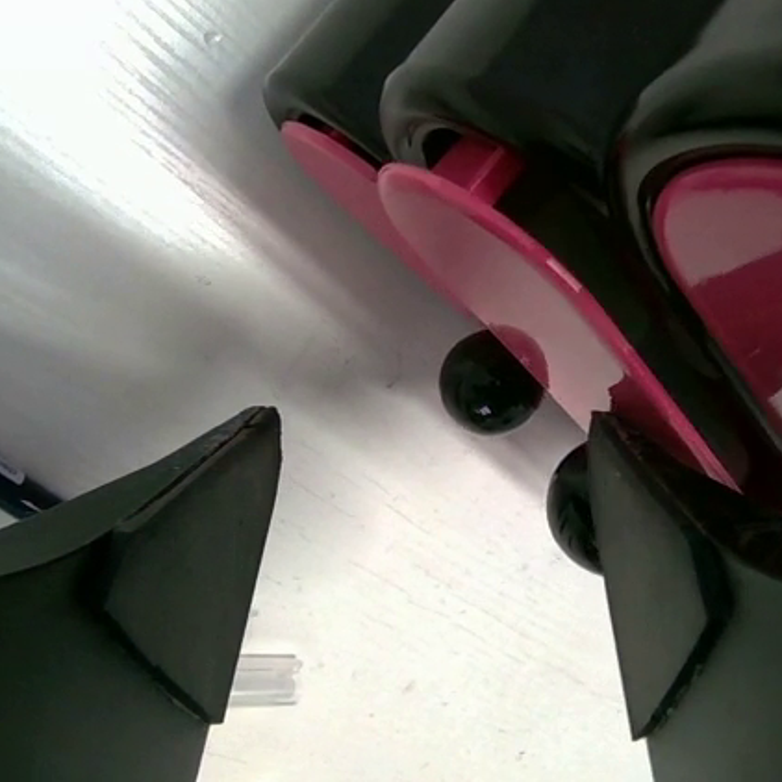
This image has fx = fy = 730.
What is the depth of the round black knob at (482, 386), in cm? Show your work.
Physical span: about 2.8 cm
Endpoints: (449, 353), (520, 423)
Span in pixels = sqrt((520 - 449)^2 + (423 - 353)^2) = 100 px
Distance from the camera = focal length * physical span / span in pixels = 730 * 2.8 / 100 = 20.4 cm
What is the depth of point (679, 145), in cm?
7.5
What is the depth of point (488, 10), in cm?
10.9
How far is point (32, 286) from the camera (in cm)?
17.0
